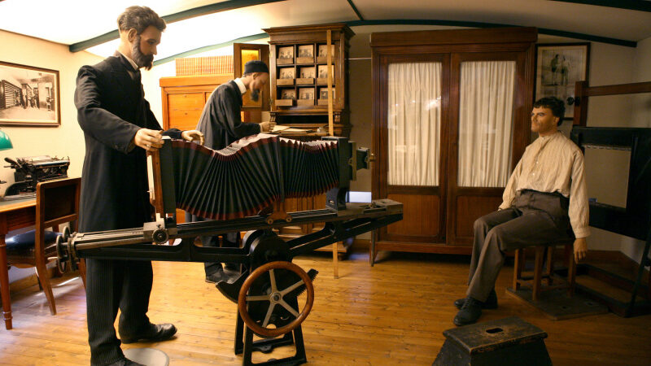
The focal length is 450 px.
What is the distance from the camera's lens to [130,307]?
9.20 feet

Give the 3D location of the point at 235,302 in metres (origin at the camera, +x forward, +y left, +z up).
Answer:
(2.24, 0.45, -0.60)

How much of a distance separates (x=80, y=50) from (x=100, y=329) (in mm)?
3436

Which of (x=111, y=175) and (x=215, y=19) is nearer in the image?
(x=111, y=175)

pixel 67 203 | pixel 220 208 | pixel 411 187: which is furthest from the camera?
pixel 411 187

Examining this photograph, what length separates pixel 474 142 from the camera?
4.25 m

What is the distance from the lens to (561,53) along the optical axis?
454 centimetres

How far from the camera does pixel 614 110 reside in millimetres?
4484

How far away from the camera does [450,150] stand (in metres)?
4.26

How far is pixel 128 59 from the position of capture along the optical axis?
247 cm

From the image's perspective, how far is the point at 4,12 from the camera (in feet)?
11.9

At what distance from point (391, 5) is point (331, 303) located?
281 centimetres

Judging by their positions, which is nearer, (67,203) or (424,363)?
(424,363)

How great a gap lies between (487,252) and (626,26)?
251cm

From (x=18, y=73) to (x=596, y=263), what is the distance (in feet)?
19.0

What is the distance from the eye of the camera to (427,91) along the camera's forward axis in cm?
427

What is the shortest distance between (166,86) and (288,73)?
157 centimetres

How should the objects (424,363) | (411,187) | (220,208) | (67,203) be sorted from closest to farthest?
(220,208), (424,363), (67,203), (411,187)

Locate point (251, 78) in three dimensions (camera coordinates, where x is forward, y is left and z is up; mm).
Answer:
(3830, 631, 896)

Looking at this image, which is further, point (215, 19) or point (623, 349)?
point (215, 19)

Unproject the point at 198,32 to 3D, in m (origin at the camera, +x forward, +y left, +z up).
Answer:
(4.99, 1.42, 1.68)

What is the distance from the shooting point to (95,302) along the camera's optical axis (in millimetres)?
2365

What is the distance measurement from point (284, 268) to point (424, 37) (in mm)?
2846
